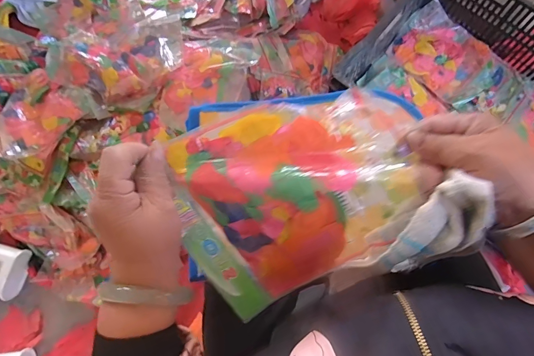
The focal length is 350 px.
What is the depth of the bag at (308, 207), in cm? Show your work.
Endpoints: (184, 246), (408, 114)
Physical size: about 22.6 cm
Size in the image = sqrt((408 - 184)^2 + (246 - 114)^2) = 260 px
Depth = focal length * physical size / size in the image = 350 * 22.6 / 260 = 30.4 cm
